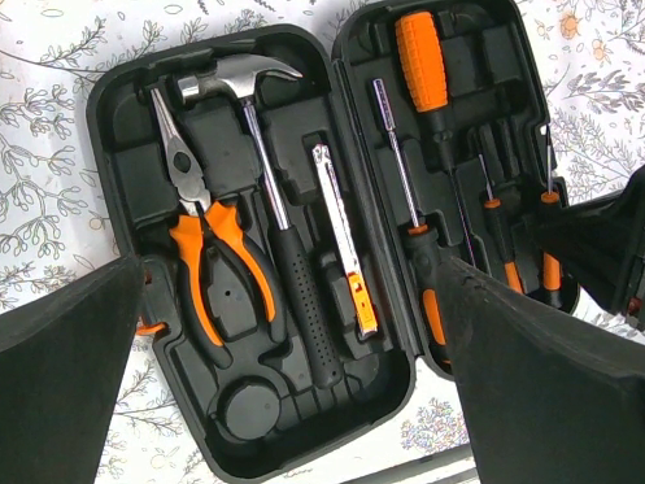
A hand reaching in from which edge of the photo is more likely to knock the orange latch near (151, 330), left or right?
Answer: left
If you tore the picture into two strips with a vertical tear separating the thin screwdriver near (405, 186) from the orange latch near (151, 330), which strip would the thin screwdriver near (405, 186) be on, the left or right strip?
Answer: right
